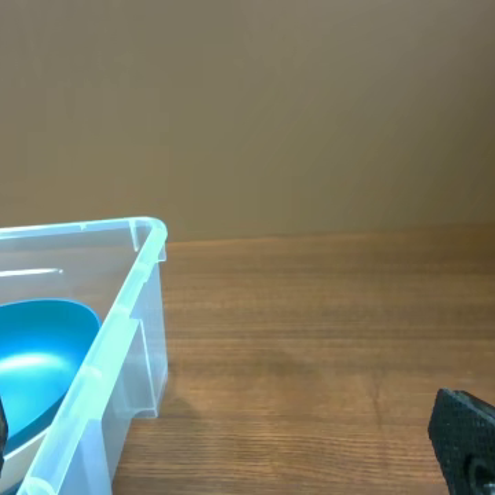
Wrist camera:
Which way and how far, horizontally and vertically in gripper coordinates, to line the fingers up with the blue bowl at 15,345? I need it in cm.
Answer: Shift 18.2 centimetres to the left and 16.1 centimetres down.
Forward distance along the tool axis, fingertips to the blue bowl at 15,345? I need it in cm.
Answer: The blue bowl at 15,345 is 23.3 centimetres ahead.
